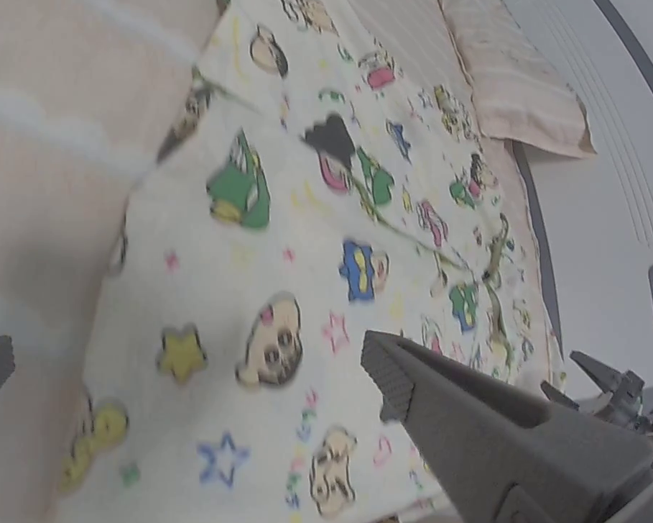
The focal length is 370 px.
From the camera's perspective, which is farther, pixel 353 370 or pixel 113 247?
pixel 353 370

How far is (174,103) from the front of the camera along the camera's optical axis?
15.2 cm

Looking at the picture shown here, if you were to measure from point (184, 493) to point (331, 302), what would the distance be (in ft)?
0.397

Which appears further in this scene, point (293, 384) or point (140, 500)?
point (293, 384)

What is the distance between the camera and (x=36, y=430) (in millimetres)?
93

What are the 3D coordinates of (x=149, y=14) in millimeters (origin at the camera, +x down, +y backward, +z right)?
(-123, -143, -83)

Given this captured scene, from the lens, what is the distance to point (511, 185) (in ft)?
2.768

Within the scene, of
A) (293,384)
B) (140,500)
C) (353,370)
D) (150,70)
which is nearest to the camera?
(140,500)

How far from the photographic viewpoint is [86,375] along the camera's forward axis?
107 millimetres

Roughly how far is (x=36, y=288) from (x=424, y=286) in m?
0.283

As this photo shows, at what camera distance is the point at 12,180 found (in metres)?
0.091

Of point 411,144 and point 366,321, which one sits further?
point 411,144

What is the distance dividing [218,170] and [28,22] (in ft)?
0.358

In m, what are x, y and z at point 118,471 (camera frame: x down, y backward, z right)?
(0.077, -0.111, -0.063)

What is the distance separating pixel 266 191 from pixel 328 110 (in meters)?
0.090

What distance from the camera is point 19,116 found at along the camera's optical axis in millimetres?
93

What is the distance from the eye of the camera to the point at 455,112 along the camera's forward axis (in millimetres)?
482

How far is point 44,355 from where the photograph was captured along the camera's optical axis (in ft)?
0.320

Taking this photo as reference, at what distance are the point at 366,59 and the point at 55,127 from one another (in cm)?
29.2

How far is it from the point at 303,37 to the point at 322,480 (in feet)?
0.898

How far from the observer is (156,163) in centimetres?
14.0

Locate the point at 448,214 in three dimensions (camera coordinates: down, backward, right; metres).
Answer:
(-0.044, -0.395, 0.126)

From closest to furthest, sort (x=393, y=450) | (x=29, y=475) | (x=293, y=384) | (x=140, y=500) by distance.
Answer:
(x=29, y=475) < (x=140, y=500) < (x=293, y=384) < (x=393, y=450)
